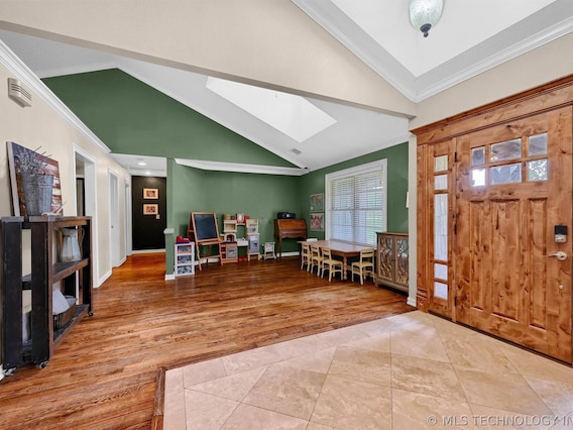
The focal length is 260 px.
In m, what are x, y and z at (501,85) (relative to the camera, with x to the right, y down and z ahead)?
(1.97, -1.18, 2.26)

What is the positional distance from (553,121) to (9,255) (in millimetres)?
4409

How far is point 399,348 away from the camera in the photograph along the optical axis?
2.26 meters

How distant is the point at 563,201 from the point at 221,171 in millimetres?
6439

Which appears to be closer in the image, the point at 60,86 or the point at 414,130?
the point at 414,130

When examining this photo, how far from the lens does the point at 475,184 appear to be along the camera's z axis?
2514 mm

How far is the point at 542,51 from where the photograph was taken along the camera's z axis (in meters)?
1.99

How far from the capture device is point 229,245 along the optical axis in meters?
6.54

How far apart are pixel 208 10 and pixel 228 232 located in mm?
5137

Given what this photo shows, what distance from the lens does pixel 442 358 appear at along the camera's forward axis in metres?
2.09

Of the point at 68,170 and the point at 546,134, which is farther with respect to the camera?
the point at 68,170

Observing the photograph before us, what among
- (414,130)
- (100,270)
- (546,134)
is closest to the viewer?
(546,134)

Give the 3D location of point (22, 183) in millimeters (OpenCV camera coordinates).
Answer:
(-2186, -265, 2257)

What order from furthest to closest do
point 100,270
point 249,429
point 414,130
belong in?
point 100,270
point 414,130
point 249,429

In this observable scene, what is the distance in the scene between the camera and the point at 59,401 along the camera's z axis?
1.82m

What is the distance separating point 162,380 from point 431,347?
2241 mm

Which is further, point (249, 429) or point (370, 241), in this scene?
point (370, 241)

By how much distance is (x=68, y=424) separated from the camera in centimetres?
161

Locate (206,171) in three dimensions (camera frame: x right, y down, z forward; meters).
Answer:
(-2.06, -1.14, 6.82)

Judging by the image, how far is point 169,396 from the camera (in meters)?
1.77

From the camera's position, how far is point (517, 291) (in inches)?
87.5

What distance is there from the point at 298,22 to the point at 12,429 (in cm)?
365

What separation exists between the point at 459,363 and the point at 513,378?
1.11 feet
